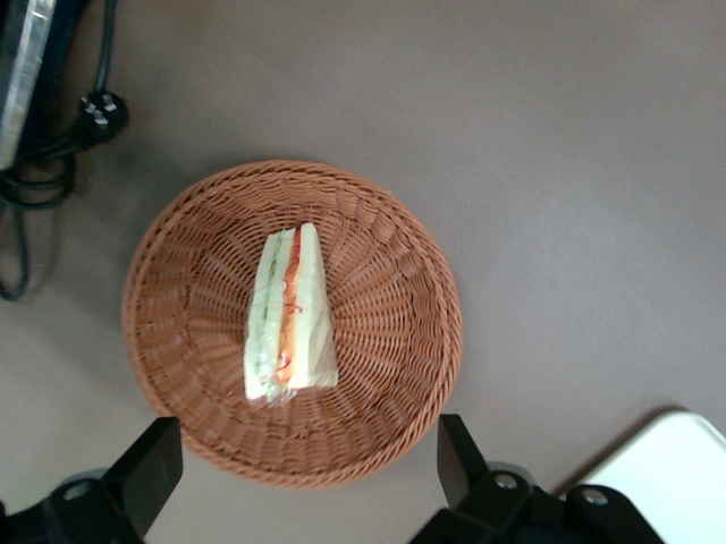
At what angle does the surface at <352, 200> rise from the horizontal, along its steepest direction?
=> About 61°.
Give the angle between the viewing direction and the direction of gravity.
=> About 10°.
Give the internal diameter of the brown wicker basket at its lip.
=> About 27.5 cm.
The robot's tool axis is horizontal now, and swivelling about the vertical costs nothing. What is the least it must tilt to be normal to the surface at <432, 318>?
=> About 28°.
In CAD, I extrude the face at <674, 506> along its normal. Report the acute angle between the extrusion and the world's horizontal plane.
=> About 89°.
